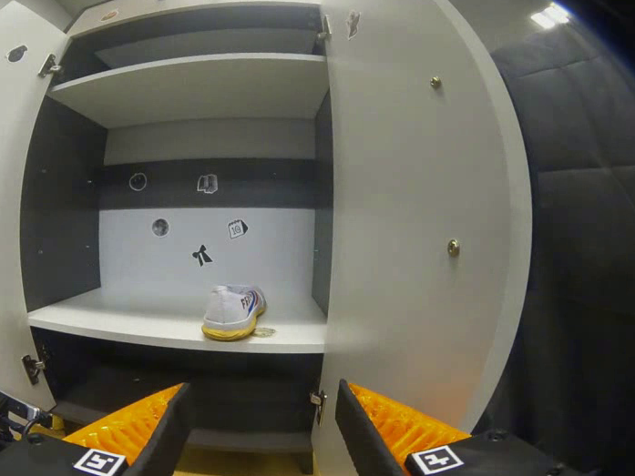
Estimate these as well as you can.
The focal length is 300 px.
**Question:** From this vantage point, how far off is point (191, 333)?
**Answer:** 34.0 centimeters

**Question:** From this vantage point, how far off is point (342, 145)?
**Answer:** 31.1 centimeters

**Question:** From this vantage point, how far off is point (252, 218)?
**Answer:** 59.8 centimeters

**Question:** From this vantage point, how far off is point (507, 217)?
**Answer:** 9.4 centimeters

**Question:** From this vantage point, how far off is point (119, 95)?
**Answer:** 38.0 centimeters

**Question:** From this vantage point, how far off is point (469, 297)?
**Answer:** 11.4 centimeters

